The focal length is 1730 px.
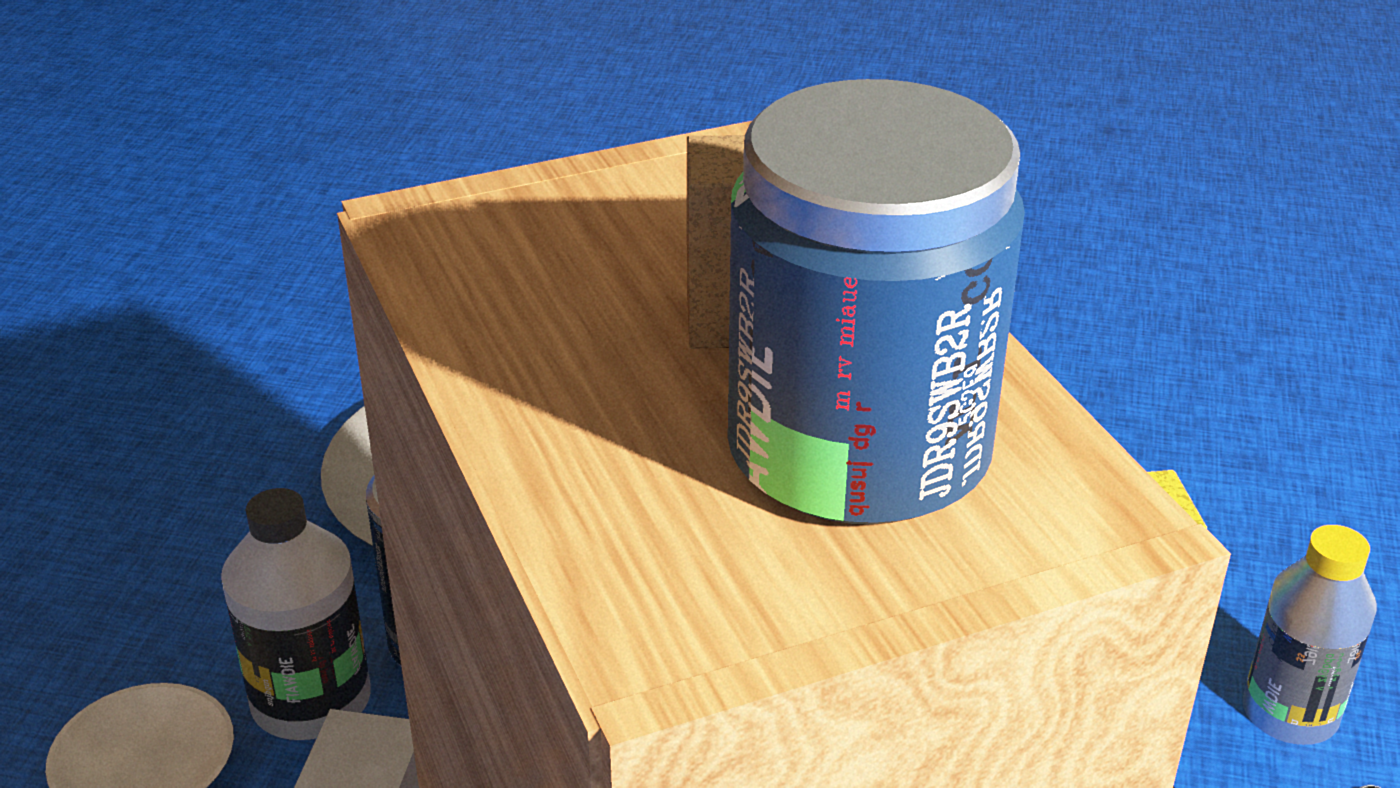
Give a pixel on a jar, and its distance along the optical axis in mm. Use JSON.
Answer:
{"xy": [871, 297], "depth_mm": 455}

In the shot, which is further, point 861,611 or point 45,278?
point 45,278

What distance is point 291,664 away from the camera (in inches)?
36.75

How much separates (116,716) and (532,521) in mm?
553

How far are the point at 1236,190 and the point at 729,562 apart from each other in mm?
1087

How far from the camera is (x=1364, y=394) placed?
4.040 ft

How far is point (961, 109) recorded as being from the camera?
1.595 ft

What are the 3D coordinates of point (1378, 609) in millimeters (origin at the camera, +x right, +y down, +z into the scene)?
(414, 131, 1055)

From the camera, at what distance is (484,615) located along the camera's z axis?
1.810 ft

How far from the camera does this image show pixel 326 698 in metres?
0.956

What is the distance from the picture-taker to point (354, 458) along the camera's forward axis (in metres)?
1.147

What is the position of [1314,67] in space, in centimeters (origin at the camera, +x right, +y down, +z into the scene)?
(58.7, -31.2, 165.2)

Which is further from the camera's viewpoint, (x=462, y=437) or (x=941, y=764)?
(x=462, y=437)

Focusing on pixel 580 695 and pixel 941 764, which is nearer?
pixel 580 695

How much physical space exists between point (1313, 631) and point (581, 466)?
54.1 centimetres

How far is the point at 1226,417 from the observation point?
1.209 metres

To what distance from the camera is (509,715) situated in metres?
0.551

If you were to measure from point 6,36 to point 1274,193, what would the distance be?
1206 millimetres
